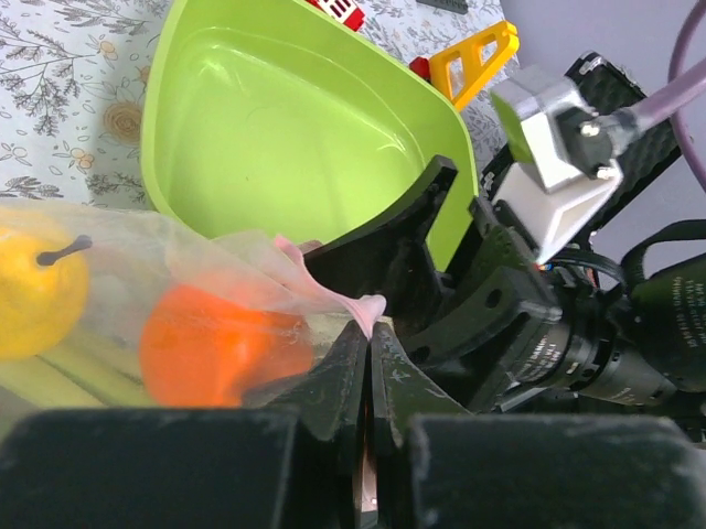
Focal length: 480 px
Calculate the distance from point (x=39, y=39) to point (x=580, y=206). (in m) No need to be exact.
0.42
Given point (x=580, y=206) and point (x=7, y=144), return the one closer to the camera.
point (x=580, y=206)
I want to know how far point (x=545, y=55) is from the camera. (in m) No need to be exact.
0.89
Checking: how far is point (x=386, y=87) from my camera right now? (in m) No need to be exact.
0.56
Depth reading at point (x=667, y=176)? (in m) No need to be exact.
0.76
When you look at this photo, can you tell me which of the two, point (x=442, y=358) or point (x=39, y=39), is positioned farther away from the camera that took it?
point (x=39, y=39)
